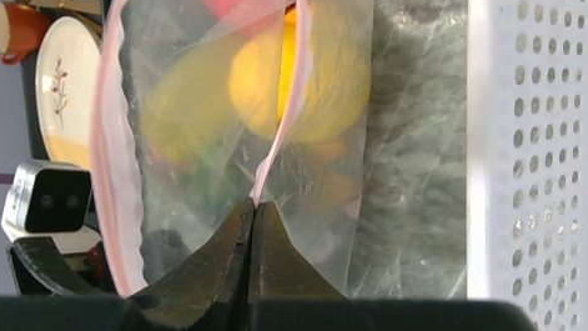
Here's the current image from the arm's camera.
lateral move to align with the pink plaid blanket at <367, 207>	pink plaid blanket not found
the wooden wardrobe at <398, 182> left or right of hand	not in the image
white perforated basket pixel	<563, 131>
